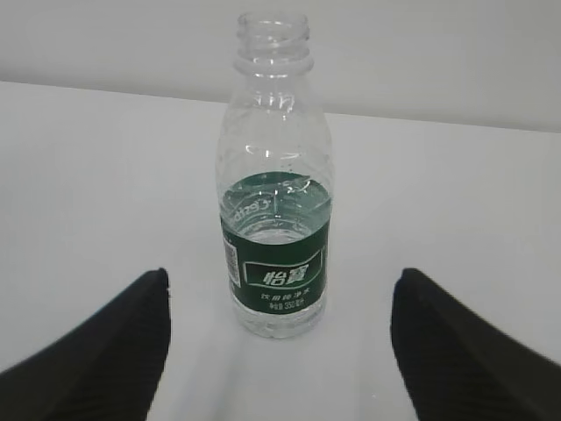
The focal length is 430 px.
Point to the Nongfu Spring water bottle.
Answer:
(276, 184)

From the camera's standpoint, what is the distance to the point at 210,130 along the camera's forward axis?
0.450 metres

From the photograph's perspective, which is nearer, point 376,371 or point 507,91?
point 376,371

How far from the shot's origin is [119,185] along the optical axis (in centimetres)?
36.8

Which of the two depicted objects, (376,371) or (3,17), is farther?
(3,17)

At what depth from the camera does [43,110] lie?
47.5 centimetres

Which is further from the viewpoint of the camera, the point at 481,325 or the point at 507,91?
the point at 507,91

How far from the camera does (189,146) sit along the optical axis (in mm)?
422

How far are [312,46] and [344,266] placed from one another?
10.24 inches

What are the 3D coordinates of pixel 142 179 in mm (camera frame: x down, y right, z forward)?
(-14, -122, 376)

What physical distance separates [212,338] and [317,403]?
0.070m

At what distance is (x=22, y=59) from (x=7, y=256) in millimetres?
338

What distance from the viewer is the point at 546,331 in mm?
256

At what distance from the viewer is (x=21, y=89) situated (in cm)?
51.8

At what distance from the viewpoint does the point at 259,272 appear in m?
0.211

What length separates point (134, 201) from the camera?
35.1 centimetres

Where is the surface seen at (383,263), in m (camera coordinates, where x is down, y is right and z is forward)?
(0.048, 0.070, 0.300)

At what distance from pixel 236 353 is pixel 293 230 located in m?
0.090
